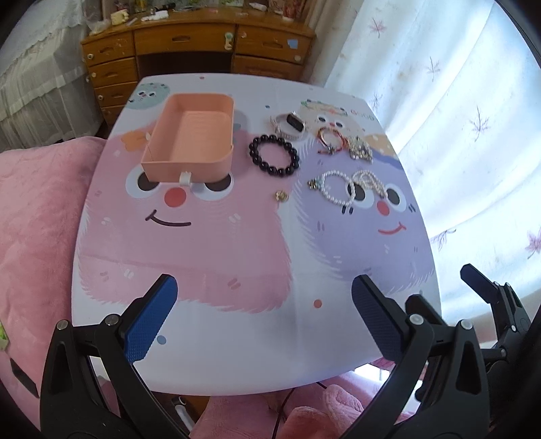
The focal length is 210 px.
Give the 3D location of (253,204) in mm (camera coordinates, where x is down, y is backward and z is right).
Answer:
(-11, -309, -18)

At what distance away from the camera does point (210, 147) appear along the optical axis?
339 mm

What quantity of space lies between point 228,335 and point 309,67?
1031 mm

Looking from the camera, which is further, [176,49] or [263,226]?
[176,49]

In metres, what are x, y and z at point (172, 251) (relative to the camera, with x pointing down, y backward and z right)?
(0.053, -0.256, -0.125)

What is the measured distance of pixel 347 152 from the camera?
40.6 centimetres

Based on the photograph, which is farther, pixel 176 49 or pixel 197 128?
pixel 176 49

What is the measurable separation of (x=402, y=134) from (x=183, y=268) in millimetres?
563

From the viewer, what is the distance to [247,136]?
1.205ft

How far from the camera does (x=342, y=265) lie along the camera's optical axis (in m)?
0.29

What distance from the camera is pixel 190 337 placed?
0.700 feet

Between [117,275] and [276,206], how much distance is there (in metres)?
0.26

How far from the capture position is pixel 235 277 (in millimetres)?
259

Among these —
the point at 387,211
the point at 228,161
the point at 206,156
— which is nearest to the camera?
the point at 228,161

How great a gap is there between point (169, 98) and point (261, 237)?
0.30m

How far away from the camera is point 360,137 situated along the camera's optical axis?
443 millimetres

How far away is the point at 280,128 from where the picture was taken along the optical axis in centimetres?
37.0
